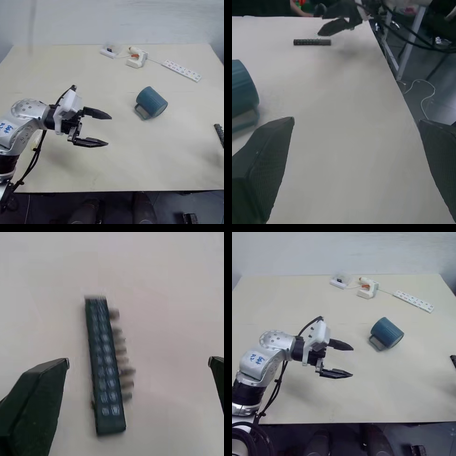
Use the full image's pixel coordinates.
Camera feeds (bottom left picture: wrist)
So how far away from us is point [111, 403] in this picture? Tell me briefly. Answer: The image puts point [111, 403] at a depth of 121 millimeters.
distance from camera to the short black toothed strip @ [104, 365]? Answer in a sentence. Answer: The short black toothed strip @ [104, 365] is at a depth of 134 millimeters.
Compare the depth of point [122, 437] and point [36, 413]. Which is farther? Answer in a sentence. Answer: Of point [122, 437] and point [36, 413], the more distant from the viewpoint is point [122, 437].
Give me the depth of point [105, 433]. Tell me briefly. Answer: The depth of point [105, 433] is 115 millimeters.
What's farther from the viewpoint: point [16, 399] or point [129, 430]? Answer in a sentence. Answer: As for point [16, 399] and point [129, 430], the farther away is point [129, 430].
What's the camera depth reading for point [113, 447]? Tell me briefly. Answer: Looking through the camera, point [113, 447] is about 112 millimeters away.
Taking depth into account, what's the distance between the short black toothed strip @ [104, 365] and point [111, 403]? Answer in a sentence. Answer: Taking depth into account, the short black toothed strip @ [104, 365] and point [111, 403] are 24 millimeters apart.
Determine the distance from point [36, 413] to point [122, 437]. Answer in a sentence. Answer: Point [122, 437] lies at a distance from point [36, 413] of about 62 millimeters.
